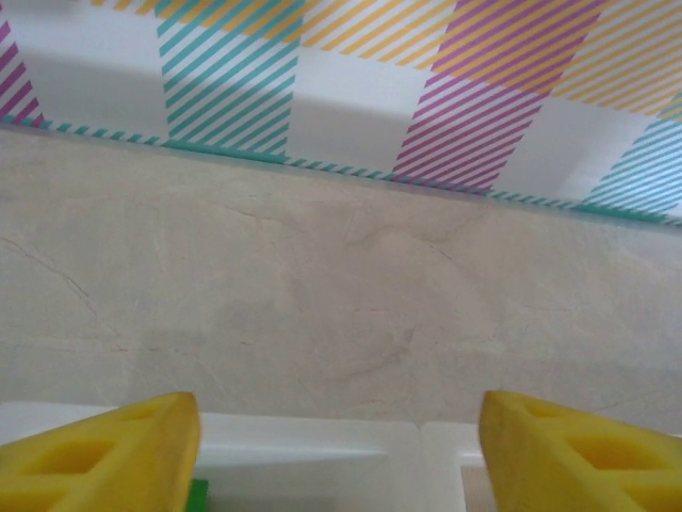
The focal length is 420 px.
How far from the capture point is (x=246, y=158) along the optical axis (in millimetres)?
328

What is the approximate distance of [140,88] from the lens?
0.28 m

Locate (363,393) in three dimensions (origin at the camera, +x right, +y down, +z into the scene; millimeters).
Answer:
(15, 70, 215)

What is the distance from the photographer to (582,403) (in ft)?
0.78

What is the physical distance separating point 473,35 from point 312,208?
0.487 ft

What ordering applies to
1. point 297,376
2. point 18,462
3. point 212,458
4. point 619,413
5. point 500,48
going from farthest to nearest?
point 500,48 > point 619,413 > point 297,376 > point 212,458 > point 18,462

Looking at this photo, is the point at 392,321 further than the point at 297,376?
Yes

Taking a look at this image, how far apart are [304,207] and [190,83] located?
0.370ft

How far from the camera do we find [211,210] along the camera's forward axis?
0.27 m

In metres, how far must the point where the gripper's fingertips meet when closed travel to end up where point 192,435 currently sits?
0.03

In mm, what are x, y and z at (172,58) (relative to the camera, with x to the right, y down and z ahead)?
(-104, -128, 266)

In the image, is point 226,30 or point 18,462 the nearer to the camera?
point 18,462

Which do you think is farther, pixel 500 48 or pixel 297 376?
pixel 500 48

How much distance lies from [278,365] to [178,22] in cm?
21.0

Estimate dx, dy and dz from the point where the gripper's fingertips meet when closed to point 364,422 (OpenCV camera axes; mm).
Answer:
(8, 16, 36)

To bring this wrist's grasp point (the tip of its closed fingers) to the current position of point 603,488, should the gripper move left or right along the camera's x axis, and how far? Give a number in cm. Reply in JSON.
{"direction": "right", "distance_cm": 3.5}

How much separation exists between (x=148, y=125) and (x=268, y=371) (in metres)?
0.21

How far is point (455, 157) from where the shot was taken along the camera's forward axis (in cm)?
32.9

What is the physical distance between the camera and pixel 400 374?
0.23 m

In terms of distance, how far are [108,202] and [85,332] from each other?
0.295 feet

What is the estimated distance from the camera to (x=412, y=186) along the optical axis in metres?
0.33

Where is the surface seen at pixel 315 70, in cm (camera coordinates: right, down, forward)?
(-1.2, -12.2, 27.4)

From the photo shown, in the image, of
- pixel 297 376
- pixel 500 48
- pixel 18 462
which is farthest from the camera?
pixel 500 48

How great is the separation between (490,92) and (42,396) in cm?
31.3

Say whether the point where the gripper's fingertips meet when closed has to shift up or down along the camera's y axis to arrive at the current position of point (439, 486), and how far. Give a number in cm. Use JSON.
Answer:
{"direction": "down", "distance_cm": 3.1}

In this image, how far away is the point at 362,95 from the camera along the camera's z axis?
28.8 cm

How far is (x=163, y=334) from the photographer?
214mm
